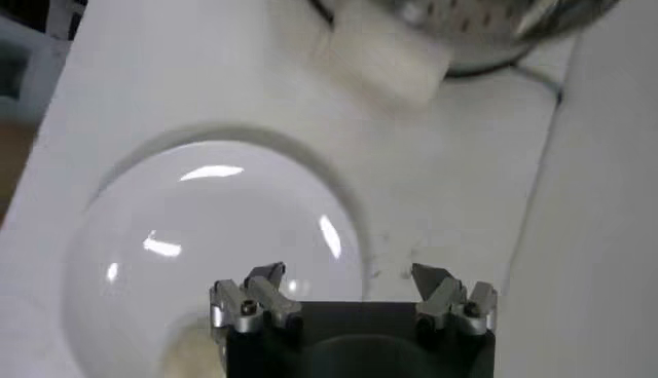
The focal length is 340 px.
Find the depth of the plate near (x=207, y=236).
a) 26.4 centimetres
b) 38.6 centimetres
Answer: b)
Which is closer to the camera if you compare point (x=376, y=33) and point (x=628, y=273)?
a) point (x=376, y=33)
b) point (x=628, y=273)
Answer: a)
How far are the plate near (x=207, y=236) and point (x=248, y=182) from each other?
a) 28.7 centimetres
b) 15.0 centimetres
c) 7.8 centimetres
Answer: c)
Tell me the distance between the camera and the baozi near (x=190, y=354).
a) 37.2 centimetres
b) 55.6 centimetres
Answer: a)
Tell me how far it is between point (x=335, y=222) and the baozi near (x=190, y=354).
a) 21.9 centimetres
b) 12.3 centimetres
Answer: a)
